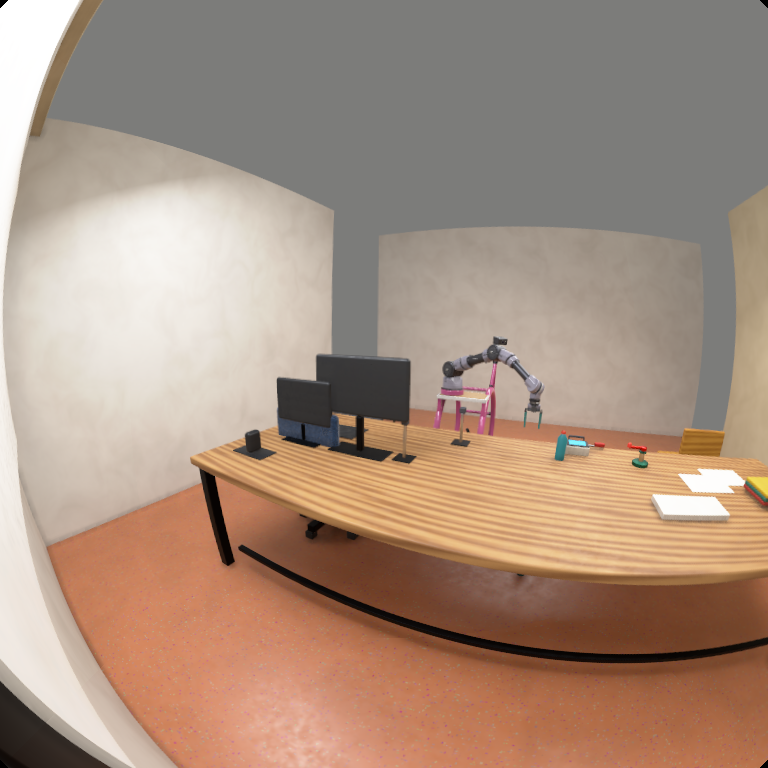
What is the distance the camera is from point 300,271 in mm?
3924

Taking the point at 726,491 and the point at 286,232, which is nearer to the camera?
the point at 726,491

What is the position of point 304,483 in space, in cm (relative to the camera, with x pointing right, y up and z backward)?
(-37.4, -46.8, -144.3)

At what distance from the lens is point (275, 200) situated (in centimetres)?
331.3

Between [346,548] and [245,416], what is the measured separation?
1977mm

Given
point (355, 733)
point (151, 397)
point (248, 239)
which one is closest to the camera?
point (355, 733)

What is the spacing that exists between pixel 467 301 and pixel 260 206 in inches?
141.93

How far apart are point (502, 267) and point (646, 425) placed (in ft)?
11.99

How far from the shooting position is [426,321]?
222.75 inches

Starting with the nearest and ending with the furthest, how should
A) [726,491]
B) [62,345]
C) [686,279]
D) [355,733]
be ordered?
1. [355,733]
2. [726,491]
3. [62,345]
4. [686,279]

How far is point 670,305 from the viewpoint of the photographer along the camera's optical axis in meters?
3.68

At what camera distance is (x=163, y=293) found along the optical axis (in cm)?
230.3

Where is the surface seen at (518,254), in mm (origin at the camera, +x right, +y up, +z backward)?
(2223, 2140, -4746)

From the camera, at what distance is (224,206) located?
2701mm

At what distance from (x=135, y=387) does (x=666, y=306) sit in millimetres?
6947

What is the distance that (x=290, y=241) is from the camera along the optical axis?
367.2 cm

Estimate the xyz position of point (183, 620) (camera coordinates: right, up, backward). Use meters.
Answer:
(-1.098, -1.296, -1.196)

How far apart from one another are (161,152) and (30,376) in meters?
2.17

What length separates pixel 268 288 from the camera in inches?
136.60

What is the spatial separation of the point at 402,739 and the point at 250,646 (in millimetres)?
860

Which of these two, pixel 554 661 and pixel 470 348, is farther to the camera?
pixel 470 348

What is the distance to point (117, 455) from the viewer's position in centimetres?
200.2

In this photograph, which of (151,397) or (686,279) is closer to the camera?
(151,397)
